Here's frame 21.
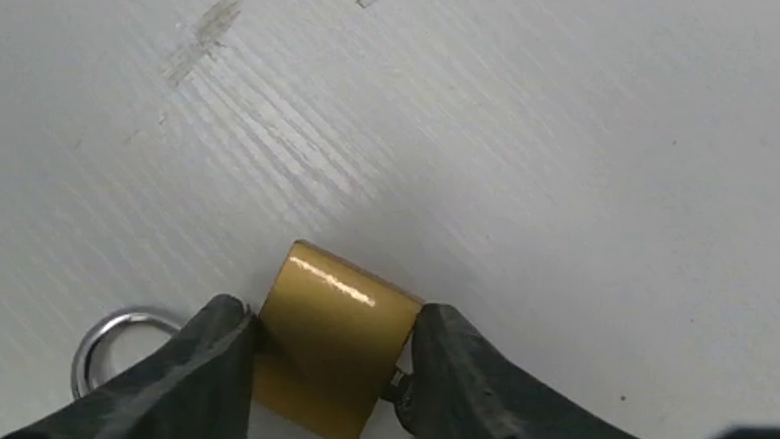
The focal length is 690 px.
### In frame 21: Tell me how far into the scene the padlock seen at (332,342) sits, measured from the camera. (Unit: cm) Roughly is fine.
14

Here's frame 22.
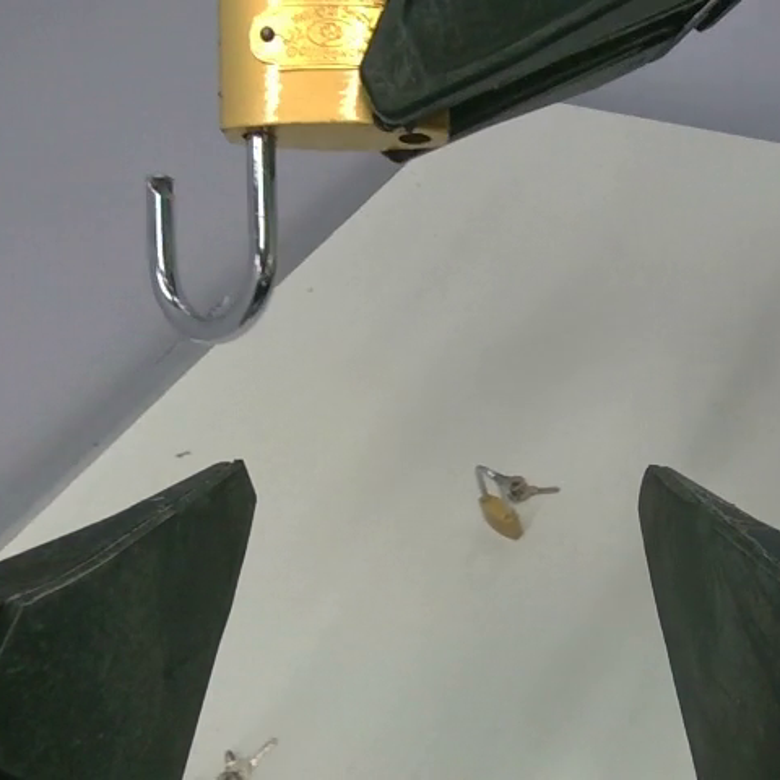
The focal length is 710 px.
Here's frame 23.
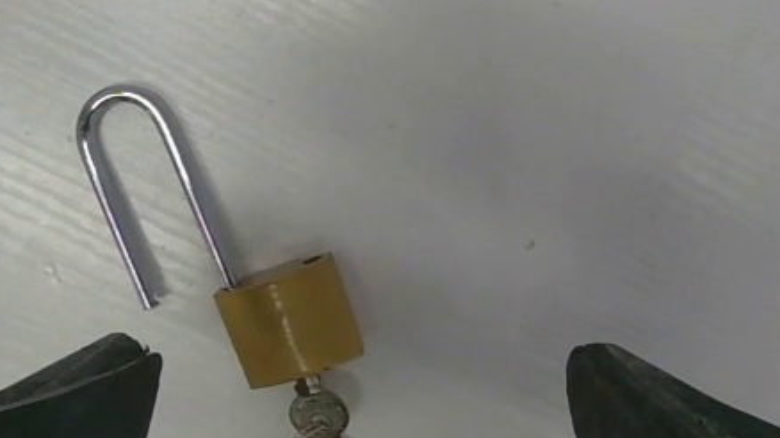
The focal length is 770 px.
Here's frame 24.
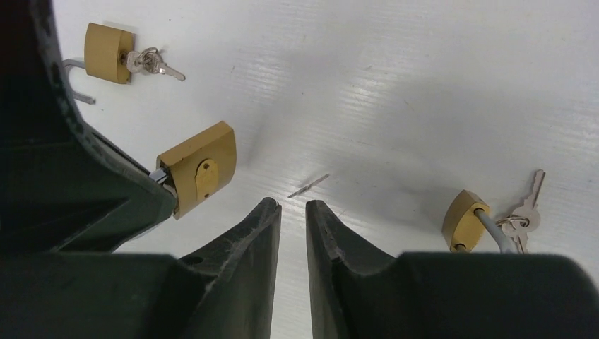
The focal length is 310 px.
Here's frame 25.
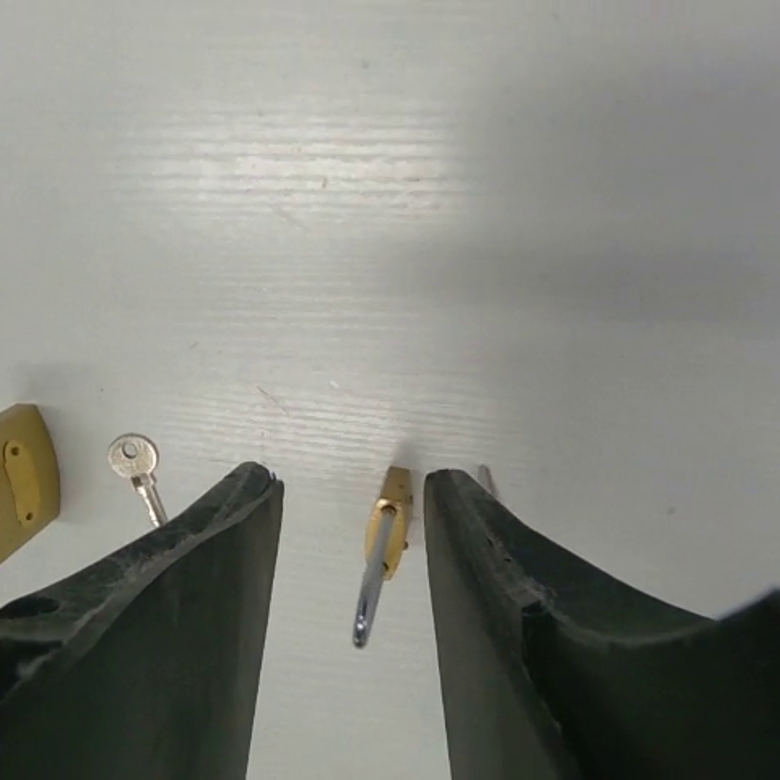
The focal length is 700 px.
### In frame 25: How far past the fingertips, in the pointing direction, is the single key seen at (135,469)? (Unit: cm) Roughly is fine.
7

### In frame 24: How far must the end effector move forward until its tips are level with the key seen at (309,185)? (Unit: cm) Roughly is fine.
4

